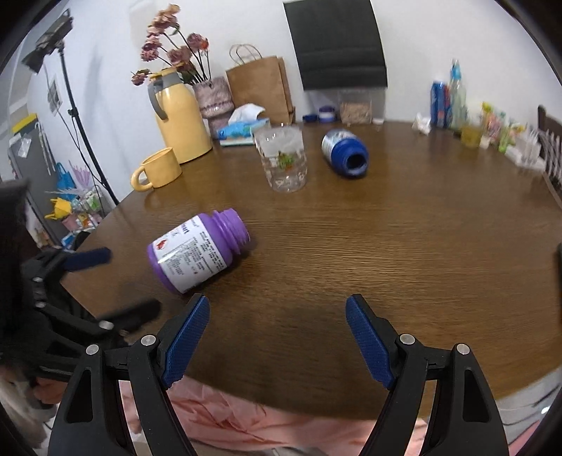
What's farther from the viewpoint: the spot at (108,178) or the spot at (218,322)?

the spot at (108,178)

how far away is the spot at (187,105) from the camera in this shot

around 50 cm

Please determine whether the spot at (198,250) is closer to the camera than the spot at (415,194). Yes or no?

yes

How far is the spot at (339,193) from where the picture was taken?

around 30 cm

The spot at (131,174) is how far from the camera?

around 115 cm

